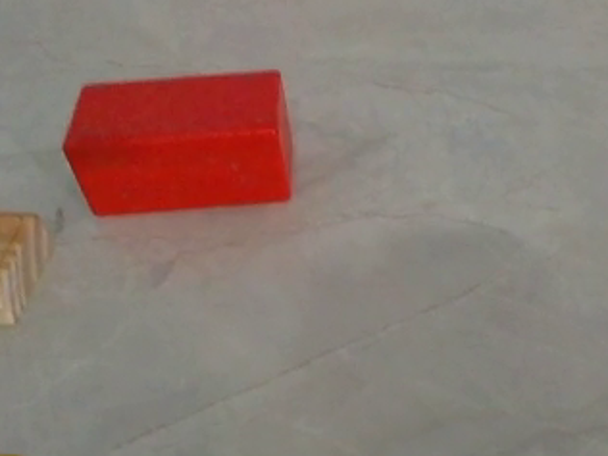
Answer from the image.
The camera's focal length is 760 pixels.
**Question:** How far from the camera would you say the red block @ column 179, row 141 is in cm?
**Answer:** 21.6

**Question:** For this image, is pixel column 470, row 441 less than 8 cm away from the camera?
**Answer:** No.

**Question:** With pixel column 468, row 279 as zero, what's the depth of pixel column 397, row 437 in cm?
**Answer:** -2.8

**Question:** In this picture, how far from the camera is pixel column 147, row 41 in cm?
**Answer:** 30.2

